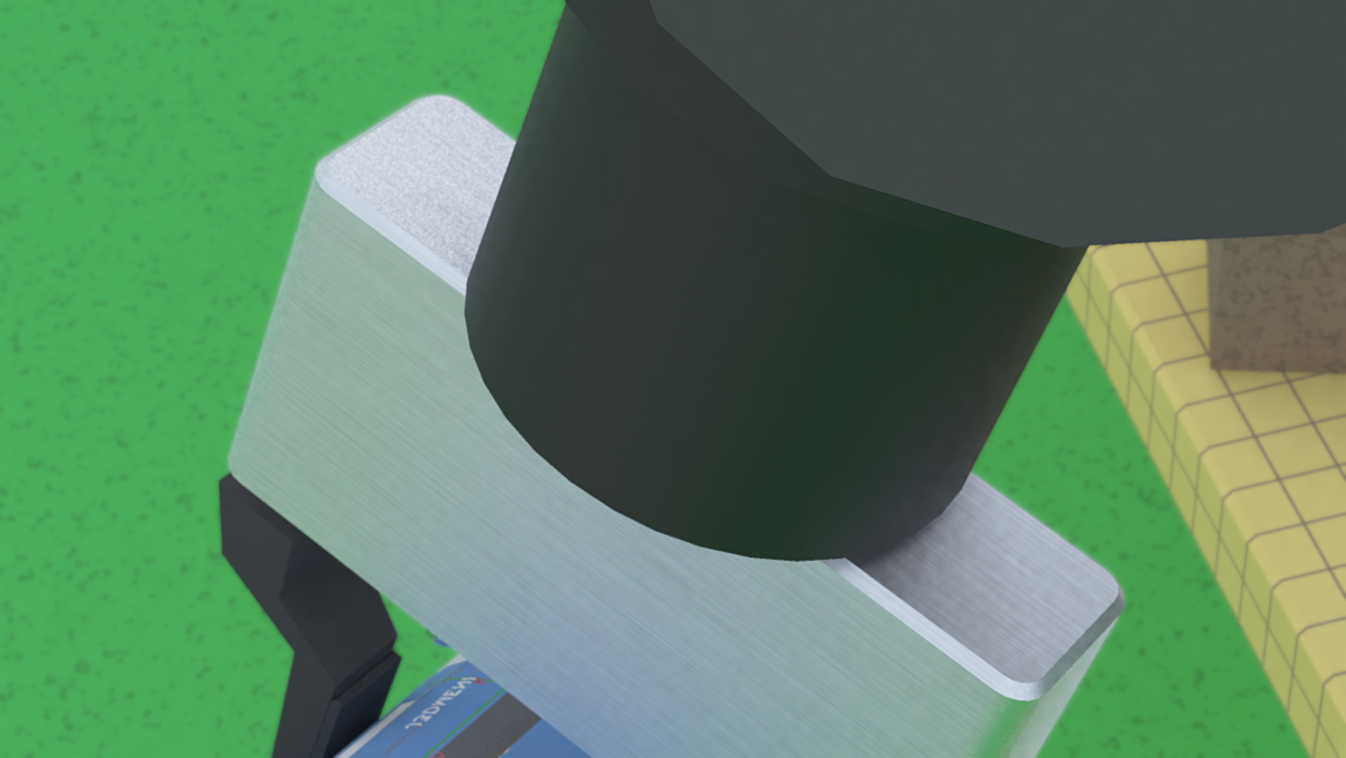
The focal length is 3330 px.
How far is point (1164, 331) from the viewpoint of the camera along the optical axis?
766 mm

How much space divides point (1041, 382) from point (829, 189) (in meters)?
1.52

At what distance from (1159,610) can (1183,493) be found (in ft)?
3.20

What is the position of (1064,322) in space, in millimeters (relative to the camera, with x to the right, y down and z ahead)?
(221, -32, 1876)

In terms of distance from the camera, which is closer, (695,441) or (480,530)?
(695,441)

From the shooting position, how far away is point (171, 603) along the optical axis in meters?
1.76

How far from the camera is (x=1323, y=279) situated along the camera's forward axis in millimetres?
733

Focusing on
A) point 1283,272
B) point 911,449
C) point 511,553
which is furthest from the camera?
point 1283,272

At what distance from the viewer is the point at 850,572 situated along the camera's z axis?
39.0 centimetres

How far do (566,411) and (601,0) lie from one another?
57 mm

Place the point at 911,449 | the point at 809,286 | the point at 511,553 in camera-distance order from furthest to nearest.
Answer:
1. the point at 511,553
2. the point at 911,449
3. the point at 809,286

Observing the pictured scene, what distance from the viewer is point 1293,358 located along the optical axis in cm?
75.1

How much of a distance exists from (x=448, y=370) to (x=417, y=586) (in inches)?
1.42

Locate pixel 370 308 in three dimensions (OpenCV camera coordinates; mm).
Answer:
(-38, -9, 415)

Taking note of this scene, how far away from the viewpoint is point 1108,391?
1836 millimetres

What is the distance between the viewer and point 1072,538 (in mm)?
1760

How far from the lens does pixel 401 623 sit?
1738 mm

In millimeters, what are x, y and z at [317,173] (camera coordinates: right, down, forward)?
(-44, -25, 412)

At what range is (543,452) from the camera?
382 mm

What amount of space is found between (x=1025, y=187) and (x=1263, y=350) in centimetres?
45.3

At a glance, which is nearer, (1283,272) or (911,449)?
(911,449)

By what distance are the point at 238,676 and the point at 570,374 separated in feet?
4.49

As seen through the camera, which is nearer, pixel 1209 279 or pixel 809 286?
pixel 809 286
